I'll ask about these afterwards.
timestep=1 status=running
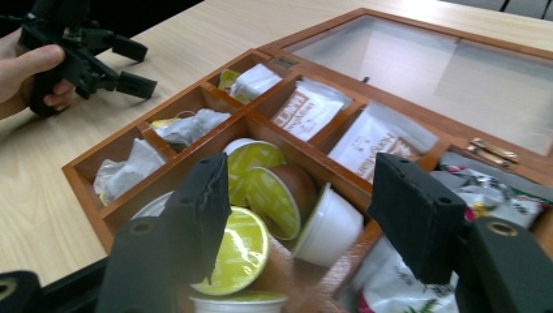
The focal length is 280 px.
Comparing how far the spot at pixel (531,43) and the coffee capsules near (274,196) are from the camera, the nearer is the coffee capsules near (274,196).
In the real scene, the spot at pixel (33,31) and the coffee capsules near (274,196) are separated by 0.295 metres, point to point.
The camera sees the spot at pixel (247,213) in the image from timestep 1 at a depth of 0.179 metres.
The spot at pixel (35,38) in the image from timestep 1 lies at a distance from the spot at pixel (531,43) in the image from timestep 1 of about 0.518 metres.
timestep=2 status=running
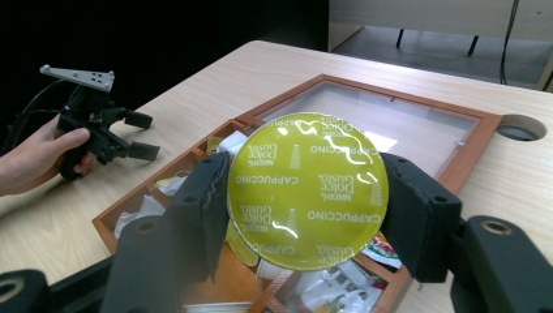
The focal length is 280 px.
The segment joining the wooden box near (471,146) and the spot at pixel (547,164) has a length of 0.080 metres.
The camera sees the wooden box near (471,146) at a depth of 0.286 metres.
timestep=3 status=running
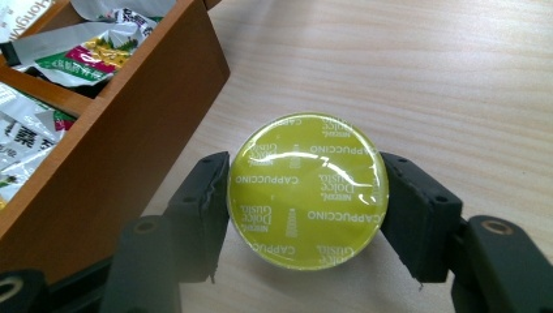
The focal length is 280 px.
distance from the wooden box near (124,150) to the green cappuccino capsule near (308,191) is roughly 0.081 metres
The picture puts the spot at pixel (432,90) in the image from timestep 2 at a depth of 0.416 metres.
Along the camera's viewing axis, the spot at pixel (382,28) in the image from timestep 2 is 2.211 metres out.
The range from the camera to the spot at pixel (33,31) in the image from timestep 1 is 0.276 metres.
